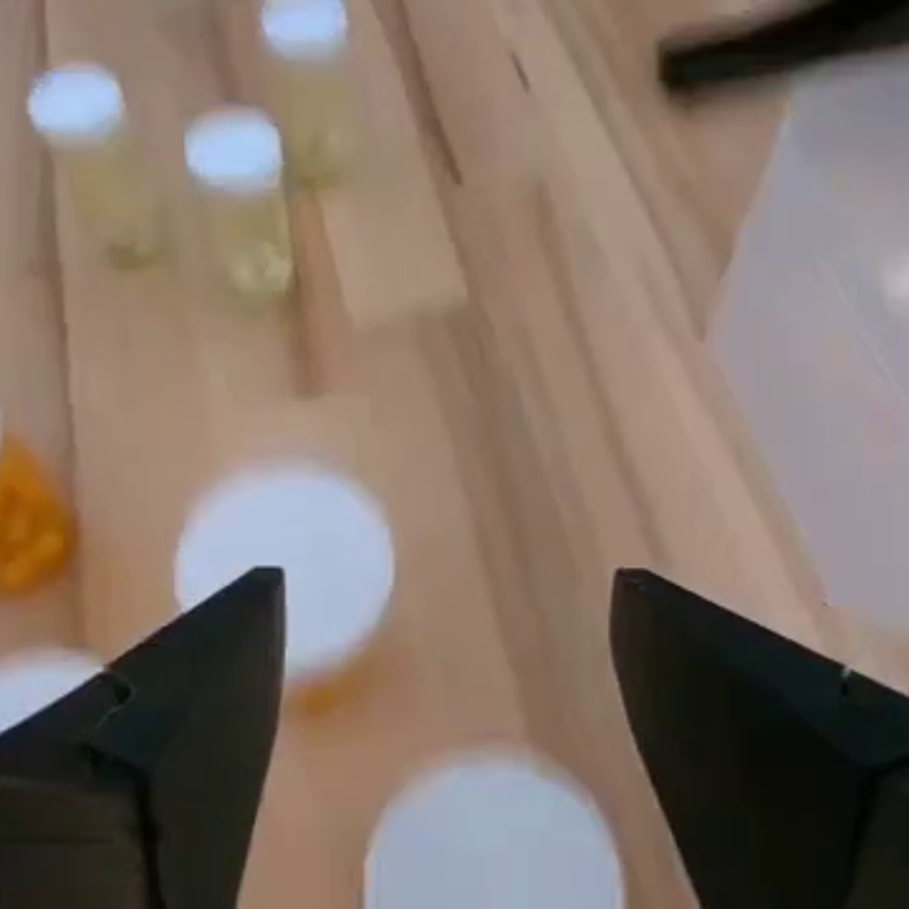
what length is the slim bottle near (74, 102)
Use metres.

0.065

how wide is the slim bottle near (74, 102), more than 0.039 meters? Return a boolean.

False

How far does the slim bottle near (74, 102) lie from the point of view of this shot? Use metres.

0.232

